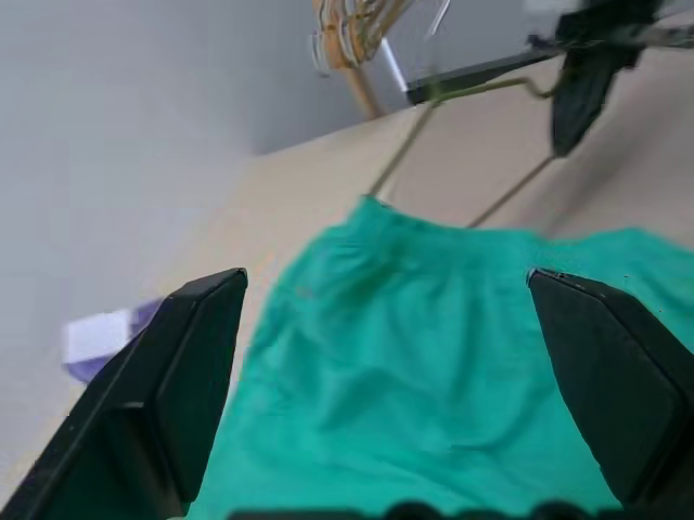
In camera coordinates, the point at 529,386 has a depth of 0.257 meters.
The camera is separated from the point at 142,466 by 0.063 meters.
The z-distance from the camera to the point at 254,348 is 0.417 meters.
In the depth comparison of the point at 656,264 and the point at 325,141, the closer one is the point at 656,264.
